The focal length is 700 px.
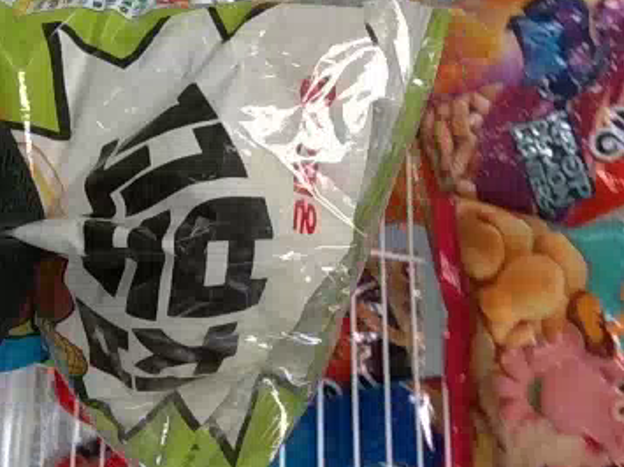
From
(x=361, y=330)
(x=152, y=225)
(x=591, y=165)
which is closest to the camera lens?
(x=152, y=225)

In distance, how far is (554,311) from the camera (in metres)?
0.357

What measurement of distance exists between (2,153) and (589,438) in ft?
0.998

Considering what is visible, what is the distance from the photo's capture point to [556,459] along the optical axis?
0.350m

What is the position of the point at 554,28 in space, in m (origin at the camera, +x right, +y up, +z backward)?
(0.132, 0.112, -0.383)

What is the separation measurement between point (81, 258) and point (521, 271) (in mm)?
254

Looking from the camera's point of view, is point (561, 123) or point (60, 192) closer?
point (60, 192)

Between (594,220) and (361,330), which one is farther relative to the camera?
(361,330)

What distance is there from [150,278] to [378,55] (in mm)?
84

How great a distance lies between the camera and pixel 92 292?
176 mm

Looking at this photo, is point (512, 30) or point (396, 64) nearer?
point (396, 64)

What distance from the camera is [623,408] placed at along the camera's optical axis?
1.117ft

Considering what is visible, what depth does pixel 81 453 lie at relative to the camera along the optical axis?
61.6 centimetres

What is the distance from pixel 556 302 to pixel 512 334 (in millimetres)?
27

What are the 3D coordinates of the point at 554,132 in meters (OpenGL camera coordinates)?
(0.130, 0.054, -0.378)

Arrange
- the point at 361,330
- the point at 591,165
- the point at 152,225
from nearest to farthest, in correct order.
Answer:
the point at 152,225
the point at 591,165
the point at 361,330

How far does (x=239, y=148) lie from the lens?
0.588 feet

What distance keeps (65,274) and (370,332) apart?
37.5 centimetres

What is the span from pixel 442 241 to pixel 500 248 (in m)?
0.038

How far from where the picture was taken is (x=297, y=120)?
18.4cm

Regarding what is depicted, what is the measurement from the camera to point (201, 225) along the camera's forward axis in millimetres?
173

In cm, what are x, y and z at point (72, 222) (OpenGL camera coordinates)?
(-5.9, 0.3, -16.7)

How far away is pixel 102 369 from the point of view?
0.183 metres
